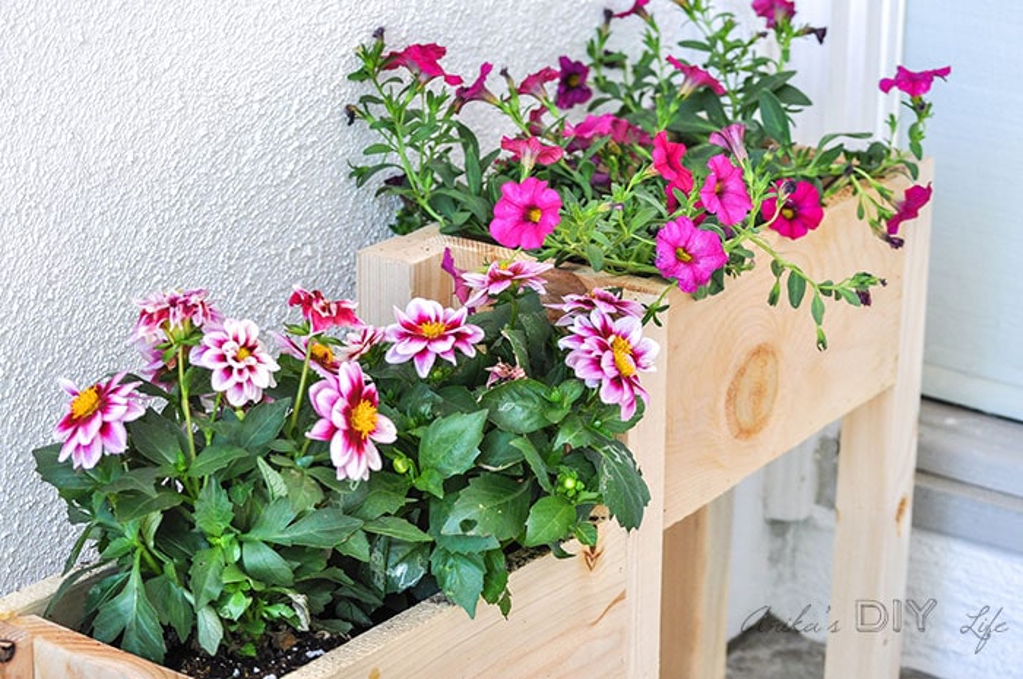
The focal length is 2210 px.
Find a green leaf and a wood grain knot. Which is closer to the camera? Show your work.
Green leaf: at (132, 621), depth ≈ 139.7 cm
Wood grain knot: at (753, 393), depth ≈ 184.9 cm
Depths: 139.7 < 184.9
Closer: green leaf
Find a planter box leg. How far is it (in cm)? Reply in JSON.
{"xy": [877, 498], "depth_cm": 214.6}
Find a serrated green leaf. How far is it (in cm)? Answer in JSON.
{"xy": [621, 484], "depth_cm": 148.5}
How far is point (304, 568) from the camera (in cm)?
142.7
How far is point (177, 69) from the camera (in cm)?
169.8
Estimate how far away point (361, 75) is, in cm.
181.7
